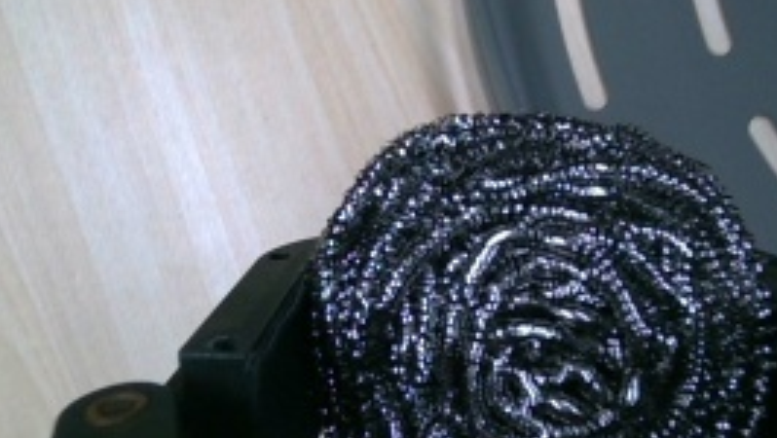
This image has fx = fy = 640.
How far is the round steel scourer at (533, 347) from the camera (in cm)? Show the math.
Physical size ~ 5.6 cm
Edge pixels: (319, 347), (769, 347)
Size in pixels = 769 - 319 = 450 px
Depth = focal length * physical size / size in pixels = 640 * 5.6 / 450 = 8.0 cm
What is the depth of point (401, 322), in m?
0.076
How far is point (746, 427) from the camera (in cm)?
7.8
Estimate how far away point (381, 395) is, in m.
0.077
